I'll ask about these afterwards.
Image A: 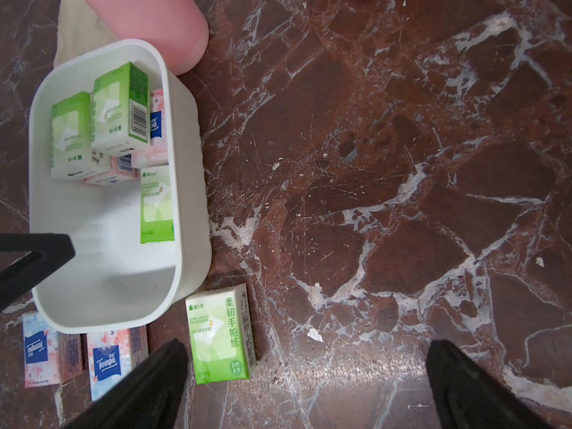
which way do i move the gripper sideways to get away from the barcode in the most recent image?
right

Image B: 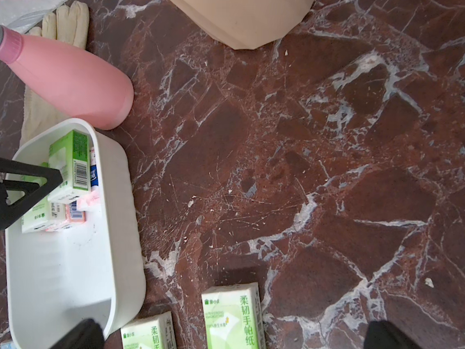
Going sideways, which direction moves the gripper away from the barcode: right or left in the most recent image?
right

